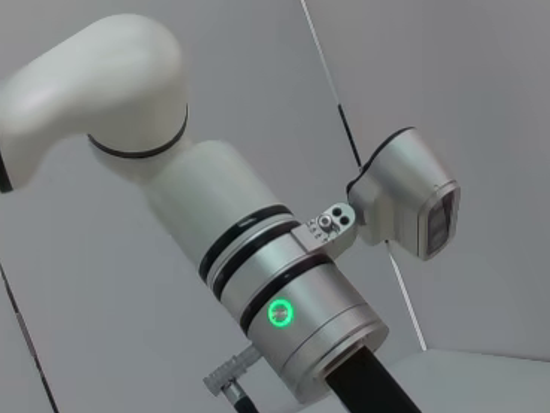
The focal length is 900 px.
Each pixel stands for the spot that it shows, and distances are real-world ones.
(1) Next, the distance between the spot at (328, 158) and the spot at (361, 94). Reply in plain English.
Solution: About 9 cm.
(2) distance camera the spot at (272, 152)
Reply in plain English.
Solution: Its depth is about 102 cm.
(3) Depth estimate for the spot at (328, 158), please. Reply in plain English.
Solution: It's about 104 cm away.
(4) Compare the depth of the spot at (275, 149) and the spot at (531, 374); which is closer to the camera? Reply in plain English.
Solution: The closer one is the spot at (531, 374).
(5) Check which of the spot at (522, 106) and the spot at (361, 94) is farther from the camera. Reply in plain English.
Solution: The spot at (361, 94) is further away.
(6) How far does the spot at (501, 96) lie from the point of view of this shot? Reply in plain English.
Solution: Its depth is about 80 cm.
